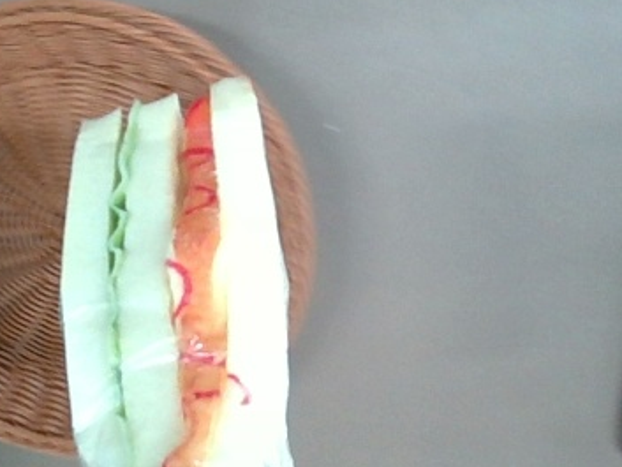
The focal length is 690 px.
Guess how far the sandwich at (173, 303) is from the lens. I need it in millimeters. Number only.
138
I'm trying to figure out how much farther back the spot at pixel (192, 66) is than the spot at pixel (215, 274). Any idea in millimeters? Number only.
239
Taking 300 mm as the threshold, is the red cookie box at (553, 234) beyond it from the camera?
not in the image
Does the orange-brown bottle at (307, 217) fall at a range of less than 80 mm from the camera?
not in frame
